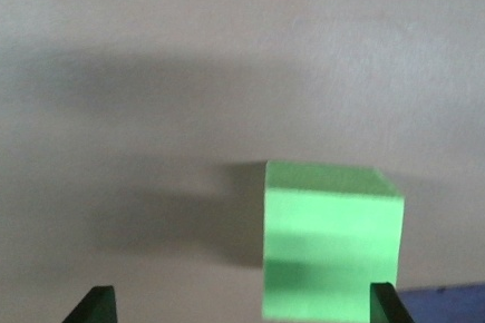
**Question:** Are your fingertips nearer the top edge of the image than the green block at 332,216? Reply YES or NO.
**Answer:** NO

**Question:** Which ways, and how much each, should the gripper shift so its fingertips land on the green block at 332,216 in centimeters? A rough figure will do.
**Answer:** 4 to the right, then 2 up, then 2 forward

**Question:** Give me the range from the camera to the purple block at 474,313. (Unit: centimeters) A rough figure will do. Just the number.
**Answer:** 22

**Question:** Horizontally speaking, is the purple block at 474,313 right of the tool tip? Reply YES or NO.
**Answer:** YES

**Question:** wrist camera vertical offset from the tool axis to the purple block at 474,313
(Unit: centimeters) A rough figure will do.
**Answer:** 4 down

